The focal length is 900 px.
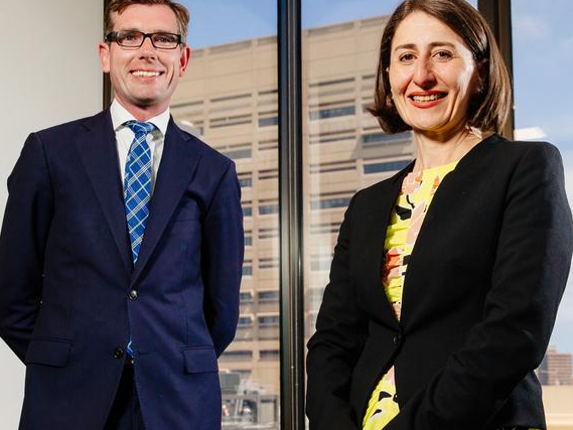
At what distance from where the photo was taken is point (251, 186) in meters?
4.53

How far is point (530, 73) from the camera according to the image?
4.06 meters

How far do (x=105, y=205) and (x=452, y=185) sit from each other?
85 cm

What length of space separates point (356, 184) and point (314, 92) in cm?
54

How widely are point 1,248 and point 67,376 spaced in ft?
1.19

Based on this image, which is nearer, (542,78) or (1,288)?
(1,288)

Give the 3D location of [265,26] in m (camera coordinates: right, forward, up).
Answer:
(-0.11, 4.63, 0.97)

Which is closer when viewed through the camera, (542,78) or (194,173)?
(194,173)

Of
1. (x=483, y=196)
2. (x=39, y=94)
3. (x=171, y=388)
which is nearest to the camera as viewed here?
(x=483, y=196)

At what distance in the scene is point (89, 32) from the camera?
4.20 m

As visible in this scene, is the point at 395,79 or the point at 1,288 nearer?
the point at 395,79

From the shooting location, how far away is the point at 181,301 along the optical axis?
2066 mm

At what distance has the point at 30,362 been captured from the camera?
2.00 m

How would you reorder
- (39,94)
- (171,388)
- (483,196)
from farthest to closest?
(39,94), (171,388), (483,196)

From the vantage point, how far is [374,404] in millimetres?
1560

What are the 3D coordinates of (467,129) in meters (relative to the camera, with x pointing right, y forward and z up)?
(0.34, 1.69, 0.16)

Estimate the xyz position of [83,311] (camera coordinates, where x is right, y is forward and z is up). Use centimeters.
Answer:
(-45, 198, -21)

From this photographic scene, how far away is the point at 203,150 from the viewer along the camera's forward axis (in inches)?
88.6

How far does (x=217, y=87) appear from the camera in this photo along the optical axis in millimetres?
4527

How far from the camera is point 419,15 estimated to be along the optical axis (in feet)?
5.48

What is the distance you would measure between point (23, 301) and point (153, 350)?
1.21 feet

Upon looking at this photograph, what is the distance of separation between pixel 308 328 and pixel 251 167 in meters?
0.86

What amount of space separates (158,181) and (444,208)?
2.64ft
